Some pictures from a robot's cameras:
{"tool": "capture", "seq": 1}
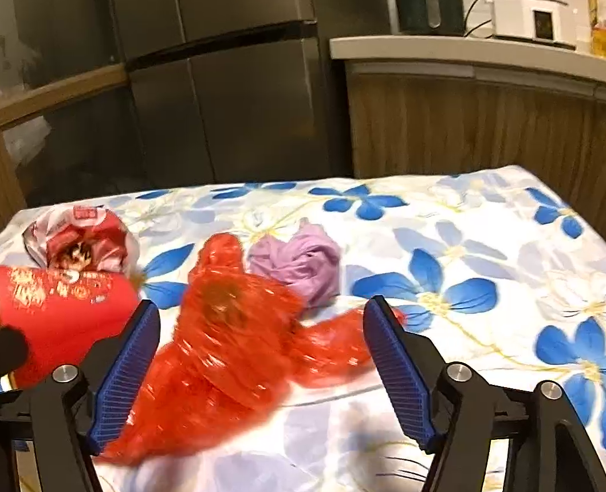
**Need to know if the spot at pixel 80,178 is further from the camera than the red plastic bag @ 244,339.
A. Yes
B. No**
A

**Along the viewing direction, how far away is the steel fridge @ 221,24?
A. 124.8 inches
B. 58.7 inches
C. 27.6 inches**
C

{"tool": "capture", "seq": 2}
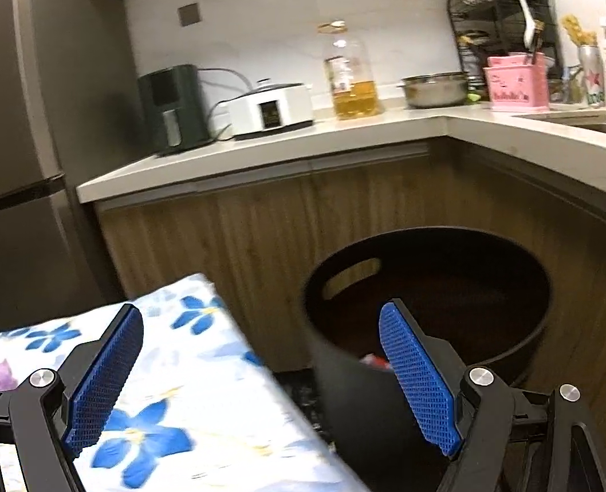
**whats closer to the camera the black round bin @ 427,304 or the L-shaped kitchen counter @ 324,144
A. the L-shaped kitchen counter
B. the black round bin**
B

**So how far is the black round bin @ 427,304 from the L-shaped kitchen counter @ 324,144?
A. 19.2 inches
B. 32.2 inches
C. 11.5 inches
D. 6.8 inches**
A

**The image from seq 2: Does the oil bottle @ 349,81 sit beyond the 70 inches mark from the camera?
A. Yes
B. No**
B

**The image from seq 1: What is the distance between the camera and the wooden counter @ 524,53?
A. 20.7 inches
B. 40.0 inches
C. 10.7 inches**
A

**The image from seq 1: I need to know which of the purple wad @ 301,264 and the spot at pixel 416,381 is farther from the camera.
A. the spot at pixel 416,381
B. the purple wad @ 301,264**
B

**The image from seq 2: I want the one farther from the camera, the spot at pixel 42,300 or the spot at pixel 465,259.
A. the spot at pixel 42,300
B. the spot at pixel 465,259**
A

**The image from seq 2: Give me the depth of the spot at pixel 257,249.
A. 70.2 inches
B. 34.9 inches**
B

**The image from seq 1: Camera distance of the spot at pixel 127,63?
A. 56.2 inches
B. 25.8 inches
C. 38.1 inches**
C

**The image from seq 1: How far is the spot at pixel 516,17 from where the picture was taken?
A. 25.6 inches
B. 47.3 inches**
A

